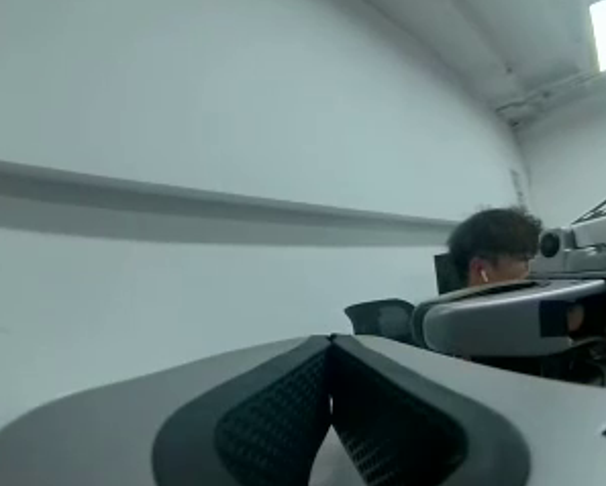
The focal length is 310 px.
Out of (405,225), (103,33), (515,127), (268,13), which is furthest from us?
(515,127)

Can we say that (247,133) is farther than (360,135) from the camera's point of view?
No

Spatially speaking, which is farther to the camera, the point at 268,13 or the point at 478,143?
the point at 478,143

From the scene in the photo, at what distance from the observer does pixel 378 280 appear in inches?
63.55

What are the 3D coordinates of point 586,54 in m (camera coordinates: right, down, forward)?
(3.203, -1.999, 2.184)

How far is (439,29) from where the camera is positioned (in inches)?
85.24

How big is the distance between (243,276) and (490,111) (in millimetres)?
3594

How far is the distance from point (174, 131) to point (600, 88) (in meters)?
4.769

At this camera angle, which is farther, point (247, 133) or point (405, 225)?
point (405, 225)

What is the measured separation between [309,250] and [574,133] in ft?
13.269

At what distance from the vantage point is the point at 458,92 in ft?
8.420

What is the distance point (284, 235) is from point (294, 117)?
53.1 centimetres

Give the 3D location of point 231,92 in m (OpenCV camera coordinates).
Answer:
(-0.297, -0.586, 1.122)

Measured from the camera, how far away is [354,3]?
69.71 inches

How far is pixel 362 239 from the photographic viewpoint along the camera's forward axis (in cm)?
158.9

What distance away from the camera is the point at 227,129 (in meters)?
1.095

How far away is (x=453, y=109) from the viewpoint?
7.856 ft

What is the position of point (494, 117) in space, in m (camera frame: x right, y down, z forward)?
(2.373, -1.488, 3.142)

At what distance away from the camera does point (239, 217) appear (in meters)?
1.223

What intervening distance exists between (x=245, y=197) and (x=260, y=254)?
253mm

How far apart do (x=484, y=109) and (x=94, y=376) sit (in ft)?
12.982

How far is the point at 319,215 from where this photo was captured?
144.8cm

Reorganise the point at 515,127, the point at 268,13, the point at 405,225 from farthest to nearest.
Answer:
the point at 515,127 > the point at 405,225 > the point at 268,13
